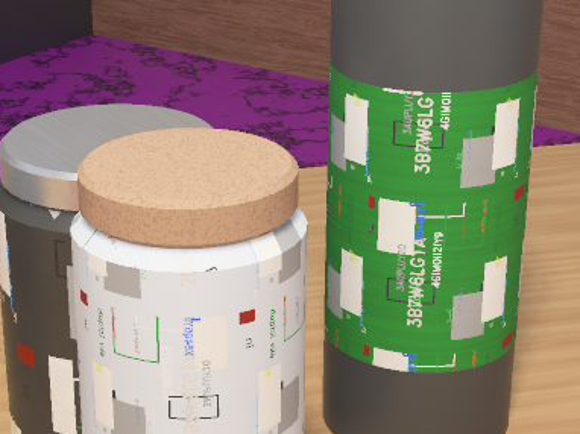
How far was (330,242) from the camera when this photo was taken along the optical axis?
0.56m

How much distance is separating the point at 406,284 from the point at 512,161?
5.9 cm

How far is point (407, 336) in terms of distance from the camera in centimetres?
54.8

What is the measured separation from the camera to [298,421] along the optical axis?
45.7 centimetres

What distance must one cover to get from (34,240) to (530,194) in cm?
40.2

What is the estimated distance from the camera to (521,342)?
66.5cm

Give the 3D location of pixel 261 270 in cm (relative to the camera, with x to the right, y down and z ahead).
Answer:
(-0.8, 1.6, 42.0)

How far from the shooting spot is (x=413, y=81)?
1.676 ft

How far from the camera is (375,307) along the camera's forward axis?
21.60 inches

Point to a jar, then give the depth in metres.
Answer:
[192, 375], 0.424 metres

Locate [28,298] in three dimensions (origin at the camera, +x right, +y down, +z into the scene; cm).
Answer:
(-9.3, 2.9, 51.0)

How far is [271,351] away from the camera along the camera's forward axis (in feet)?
1.42

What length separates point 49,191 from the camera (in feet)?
1.61
